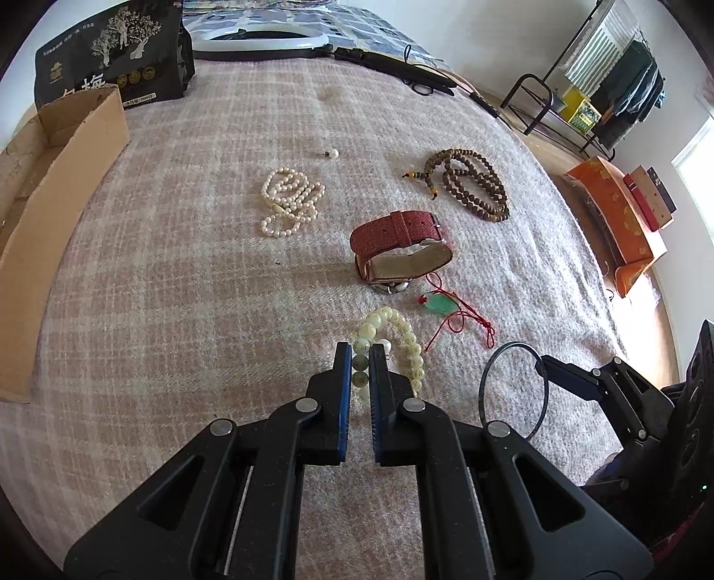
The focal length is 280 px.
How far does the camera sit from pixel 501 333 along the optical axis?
191mm

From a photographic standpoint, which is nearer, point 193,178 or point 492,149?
point 193,178

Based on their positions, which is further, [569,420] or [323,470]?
[569,420]

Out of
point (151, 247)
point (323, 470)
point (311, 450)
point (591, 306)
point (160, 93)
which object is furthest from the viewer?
point (591, 306)

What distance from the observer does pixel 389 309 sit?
0.167 metres

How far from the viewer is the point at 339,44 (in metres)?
0.437

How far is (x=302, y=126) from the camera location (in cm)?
23.2

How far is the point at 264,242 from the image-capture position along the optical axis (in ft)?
0.551

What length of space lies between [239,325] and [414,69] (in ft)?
1.528

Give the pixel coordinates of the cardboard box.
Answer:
[58,179]

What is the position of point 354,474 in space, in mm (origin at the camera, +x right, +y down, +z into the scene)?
(-2, 106, 124)

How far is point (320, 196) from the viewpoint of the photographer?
0.195m

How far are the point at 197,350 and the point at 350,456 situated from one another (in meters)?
0.101

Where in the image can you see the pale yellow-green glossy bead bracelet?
(393, 344)

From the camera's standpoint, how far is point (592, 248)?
1020mm

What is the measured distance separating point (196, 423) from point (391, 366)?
116 mm

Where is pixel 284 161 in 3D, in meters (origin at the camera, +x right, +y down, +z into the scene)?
(-0.060, -0.098, 0.205)

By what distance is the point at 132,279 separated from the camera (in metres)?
0.130

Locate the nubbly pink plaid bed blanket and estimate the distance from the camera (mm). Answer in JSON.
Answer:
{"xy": [179, 268], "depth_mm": 143}

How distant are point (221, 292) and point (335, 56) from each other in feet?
1.385
